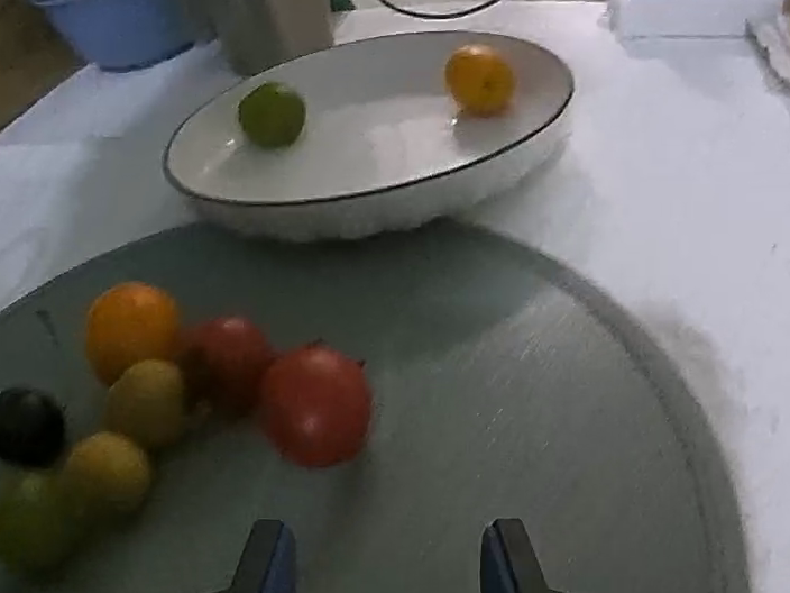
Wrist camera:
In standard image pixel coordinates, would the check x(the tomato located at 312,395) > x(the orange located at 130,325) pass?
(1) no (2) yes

(2) yes

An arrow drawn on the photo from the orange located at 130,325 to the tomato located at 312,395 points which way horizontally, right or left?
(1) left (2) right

(2) right

